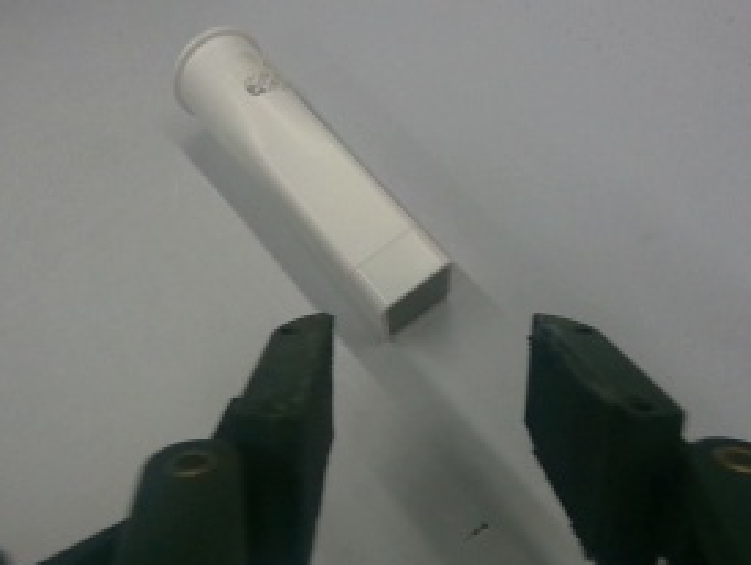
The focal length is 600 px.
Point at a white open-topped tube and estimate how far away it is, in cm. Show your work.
Pixel: (390, 264)
Opposite edges: (282, 201), (344, 146)
Size in pixels = sqrt((344 - 282)^2 + (201 - 146)^2) = 83 px
Real size: about 2.0 cm
Depth = focal length * real size / size in pixels = 600 * 2.0 / 83 = 14.5 cm
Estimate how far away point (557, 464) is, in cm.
9.0
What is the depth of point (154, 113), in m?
0.175
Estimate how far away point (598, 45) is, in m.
0.169
